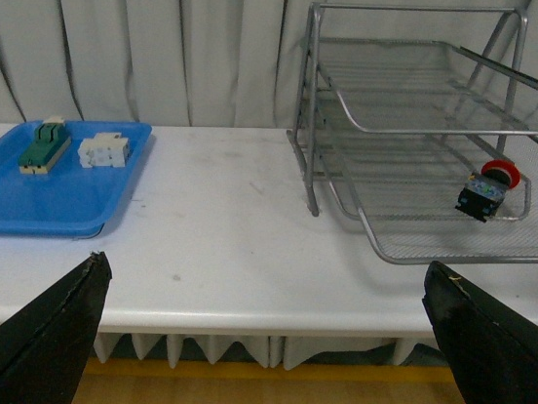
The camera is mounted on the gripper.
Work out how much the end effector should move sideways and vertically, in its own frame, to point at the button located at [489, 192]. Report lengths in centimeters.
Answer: right 26.0 cm / down 14.2 cm
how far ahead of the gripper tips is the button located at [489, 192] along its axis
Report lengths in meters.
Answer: 0.254 m
